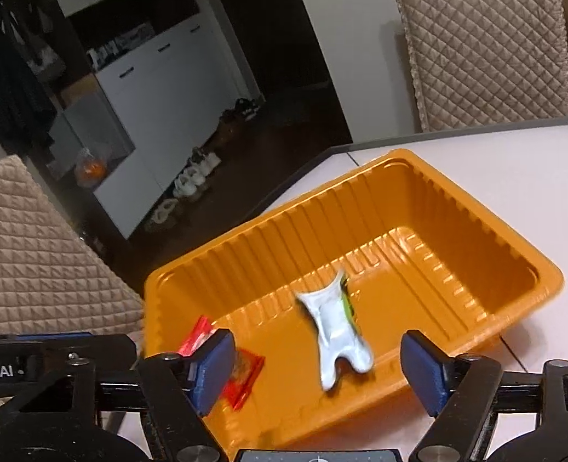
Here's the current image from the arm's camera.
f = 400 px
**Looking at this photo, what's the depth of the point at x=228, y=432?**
Roughly 28.5 centimeters

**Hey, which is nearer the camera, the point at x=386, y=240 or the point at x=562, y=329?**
The point at x=562, y=329

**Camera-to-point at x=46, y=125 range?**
Roughly 180.1 centimeters

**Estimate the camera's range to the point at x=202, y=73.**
Roughly 269.5 centimeters

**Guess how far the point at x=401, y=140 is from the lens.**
Roughly 51.5 centimeters

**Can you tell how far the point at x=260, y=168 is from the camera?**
Roughly 231.9 centimeters

